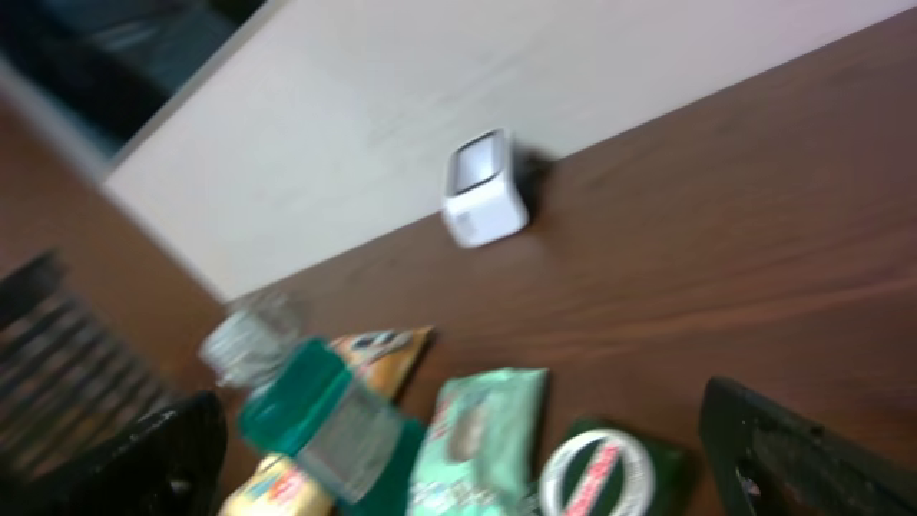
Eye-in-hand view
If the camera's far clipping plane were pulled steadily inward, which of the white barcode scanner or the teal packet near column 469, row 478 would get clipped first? The white barcode scanner.
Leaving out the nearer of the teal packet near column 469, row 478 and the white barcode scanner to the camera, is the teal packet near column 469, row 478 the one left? No.
